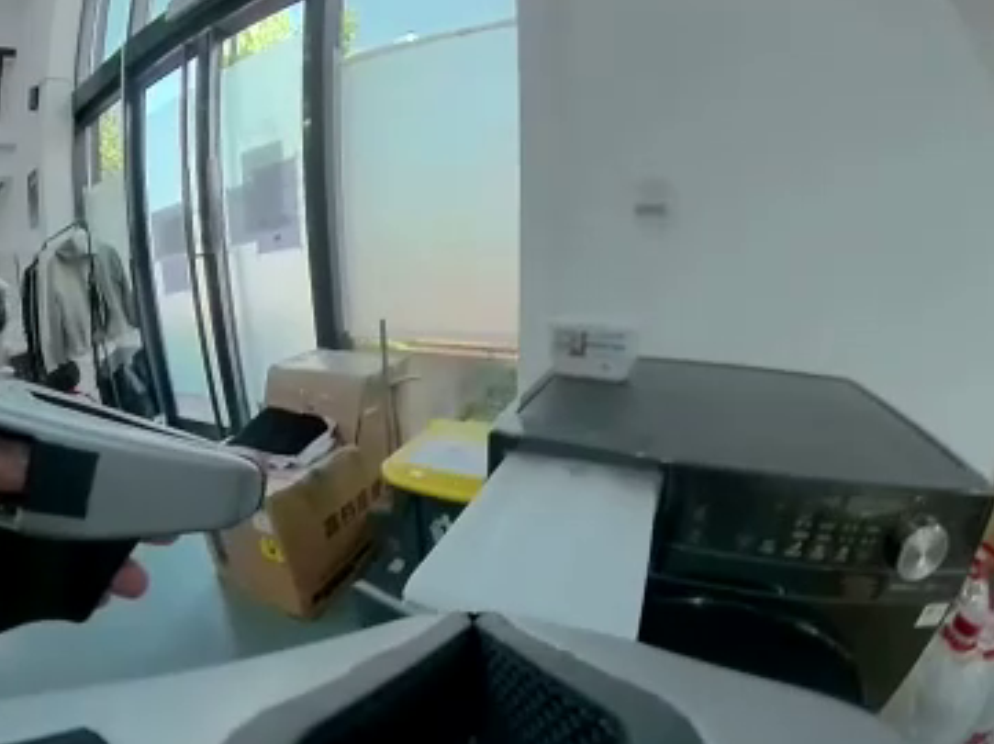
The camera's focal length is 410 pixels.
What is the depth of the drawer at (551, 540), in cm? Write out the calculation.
True size ≈ 17.2 cm
Endpoints: (455, 524), (648, 556)
Size in the image = √((648 − 455)² + (556 − 524)²) = 196 px
Distance from the camera = focal length × true size / size in the image = 410 × 17.2 / 196 = 36.0 cm
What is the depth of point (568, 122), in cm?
100.0
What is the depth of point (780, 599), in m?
0.369
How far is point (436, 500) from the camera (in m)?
1.003
